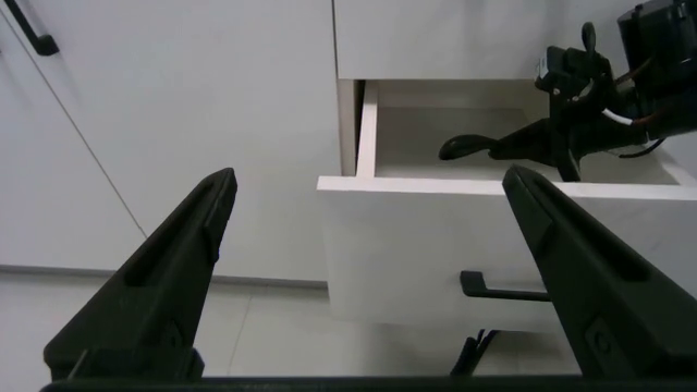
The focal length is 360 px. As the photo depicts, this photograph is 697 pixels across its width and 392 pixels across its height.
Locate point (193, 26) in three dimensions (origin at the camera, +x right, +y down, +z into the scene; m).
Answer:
(-0.177, -0.201, 0.412)

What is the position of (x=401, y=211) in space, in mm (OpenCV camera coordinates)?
(46, 9, 310)

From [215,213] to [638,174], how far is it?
0.46 m

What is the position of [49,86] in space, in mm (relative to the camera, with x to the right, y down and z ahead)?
(-401, -155, 482)

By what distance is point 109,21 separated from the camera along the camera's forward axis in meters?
0.42

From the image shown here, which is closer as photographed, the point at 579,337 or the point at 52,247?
the point at 579,337

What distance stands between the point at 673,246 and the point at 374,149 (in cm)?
28.5

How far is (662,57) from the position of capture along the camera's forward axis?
0.28 metres

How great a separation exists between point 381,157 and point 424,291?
28.3cm

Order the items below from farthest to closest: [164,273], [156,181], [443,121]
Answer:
[443,121], [156,181], [164,273]

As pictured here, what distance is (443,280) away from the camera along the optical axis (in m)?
0.37

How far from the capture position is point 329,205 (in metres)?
0.31

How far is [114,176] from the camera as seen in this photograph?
0.58 metres

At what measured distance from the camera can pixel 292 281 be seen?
782 millimetres

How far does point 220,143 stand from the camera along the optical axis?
0.52m

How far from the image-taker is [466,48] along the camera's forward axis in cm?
40.6

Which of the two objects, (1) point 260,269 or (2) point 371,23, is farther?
(1) point 260,269

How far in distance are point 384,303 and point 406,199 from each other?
6.08 inches

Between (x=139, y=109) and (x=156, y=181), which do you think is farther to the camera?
(x=156, y=181)

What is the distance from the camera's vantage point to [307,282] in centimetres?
78.1

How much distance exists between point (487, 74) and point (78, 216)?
0.71 metres

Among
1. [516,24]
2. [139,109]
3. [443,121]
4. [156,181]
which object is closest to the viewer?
[516,24]

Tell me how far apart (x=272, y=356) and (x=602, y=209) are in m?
0.63
